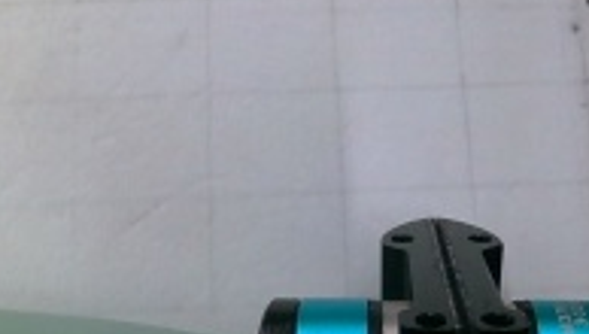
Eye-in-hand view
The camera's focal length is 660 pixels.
- the depth at the point at (426, 122) (metres)? Return JSON.
- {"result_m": 0.122}
- Camera-to-point at (493, 186) range (metres)? Return JSON.
- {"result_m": 0.117}
- how far away is the point at (7, 238) from the camera in this shot
Give it in metres. Return JSON.
- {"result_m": 0.122}
